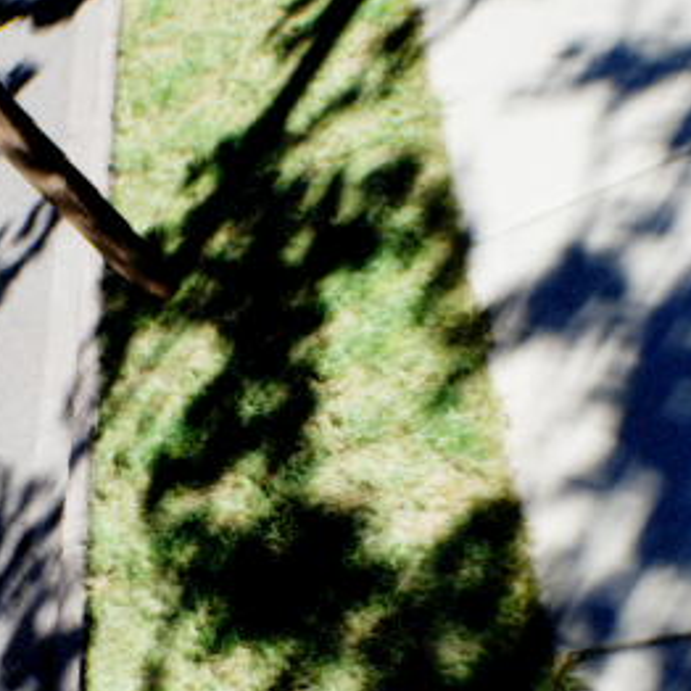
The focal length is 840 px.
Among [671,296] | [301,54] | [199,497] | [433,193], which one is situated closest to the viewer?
[671,296]

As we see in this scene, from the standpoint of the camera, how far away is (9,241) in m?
5.78

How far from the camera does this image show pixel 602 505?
2877 millimetres

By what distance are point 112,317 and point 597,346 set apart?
99.9 inches

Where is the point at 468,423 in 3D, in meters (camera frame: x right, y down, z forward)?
(0.43, 0.31, 3.26)

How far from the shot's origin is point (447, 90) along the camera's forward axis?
436 cm

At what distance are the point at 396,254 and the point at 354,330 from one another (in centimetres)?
39

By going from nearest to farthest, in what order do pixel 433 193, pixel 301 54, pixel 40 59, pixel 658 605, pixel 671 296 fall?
1. pixel 658 605
2. pixel 671 296
3. pixel 433 193
4. pixel 301 54
5. pixel 40 59

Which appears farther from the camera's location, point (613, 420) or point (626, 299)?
point (626, 299)

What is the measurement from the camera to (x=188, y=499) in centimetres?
362

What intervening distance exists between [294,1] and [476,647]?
4015 millimetres

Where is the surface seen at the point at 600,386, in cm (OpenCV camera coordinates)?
(85, 17, 314)

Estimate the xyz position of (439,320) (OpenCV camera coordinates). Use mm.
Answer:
(347, -67, 3596)

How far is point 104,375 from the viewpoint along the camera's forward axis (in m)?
4.35

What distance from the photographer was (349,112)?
460 centimetres

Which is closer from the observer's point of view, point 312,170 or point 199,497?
point 199,497

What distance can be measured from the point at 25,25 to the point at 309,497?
5905 millimetres

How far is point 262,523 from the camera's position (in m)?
3.39

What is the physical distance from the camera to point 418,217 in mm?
3974

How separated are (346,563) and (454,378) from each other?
2.70ft

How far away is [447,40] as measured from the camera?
4.56 m

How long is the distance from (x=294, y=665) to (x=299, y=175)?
252 centimetres

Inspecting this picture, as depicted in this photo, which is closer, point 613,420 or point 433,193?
point 613,420
